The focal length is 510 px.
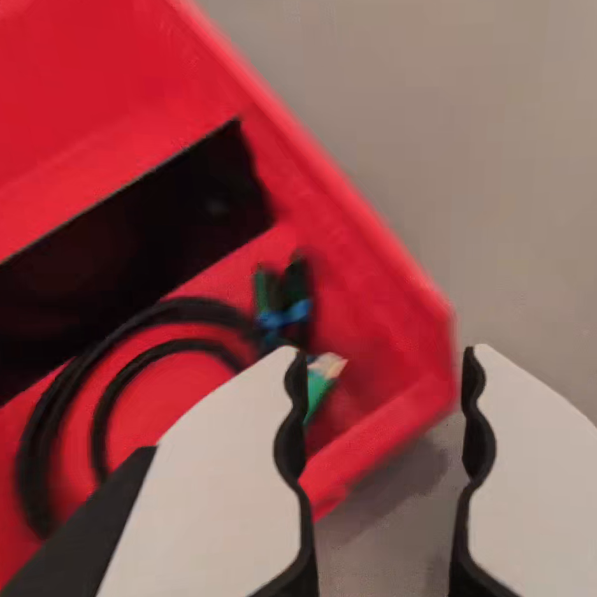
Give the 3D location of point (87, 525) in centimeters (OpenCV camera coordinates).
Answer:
(-3.1, 3.5, 7.8)

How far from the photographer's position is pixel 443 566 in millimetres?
210

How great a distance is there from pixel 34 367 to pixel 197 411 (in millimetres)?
218

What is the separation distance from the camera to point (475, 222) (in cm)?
28.6

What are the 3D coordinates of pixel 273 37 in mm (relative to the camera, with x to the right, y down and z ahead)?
(-10, -165, 384)

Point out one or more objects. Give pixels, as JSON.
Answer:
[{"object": "coiled black cable", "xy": [43, 429]}]

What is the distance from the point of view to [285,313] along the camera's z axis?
27.1 cm

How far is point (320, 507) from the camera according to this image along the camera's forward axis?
0.659 ft

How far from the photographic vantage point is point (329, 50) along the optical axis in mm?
368

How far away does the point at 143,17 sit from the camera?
0.34 m

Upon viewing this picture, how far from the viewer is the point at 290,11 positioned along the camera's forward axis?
391 mm

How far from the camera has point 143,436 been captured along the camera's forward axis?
27.3cm
